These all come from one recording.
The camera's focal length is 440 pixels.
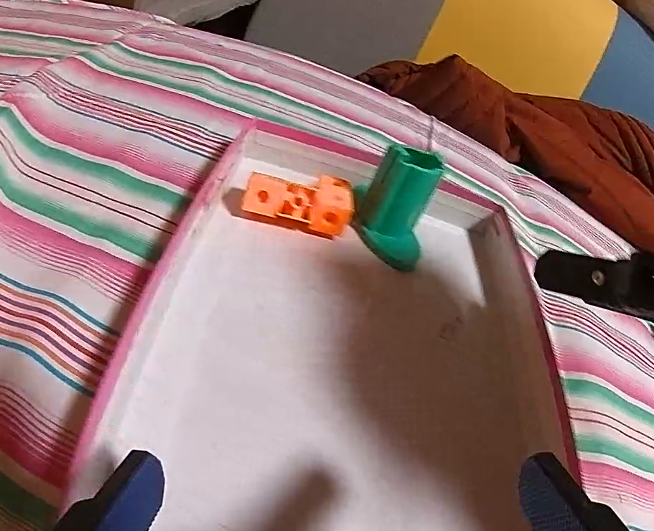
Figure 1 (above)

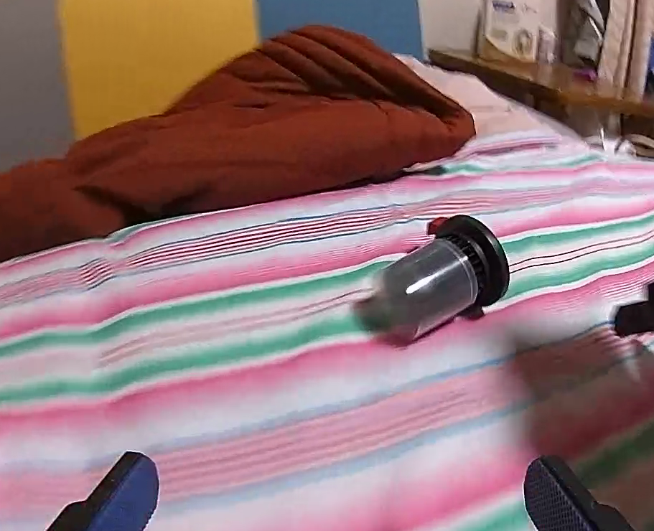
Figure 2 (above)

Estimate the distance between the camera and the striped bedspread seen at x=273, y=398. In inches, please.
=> 8.0 inches
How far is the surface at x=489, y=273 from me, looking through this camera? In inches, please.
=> 9.2 inches
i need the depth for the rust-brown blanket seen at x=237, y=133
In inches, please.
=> 15.0 inches
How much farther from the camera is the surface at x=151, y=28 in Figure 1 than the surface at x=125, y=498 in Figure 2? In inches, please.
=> 13.7 inches
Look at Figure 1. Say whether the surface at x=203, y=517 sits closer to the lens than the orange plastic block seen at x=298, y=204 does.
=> yes
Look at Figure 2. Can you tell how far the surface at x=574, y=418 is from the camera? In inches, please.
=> 7.4 inches
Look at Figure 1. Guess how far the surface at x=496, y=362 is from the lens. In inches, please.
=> 9.0 inches
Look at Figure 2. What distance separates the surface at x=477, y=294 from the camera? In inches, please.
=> 9.3 inches
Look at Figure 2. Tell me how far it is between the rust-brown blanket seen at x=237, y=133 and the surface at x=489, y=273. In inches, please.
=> 10.1 inches
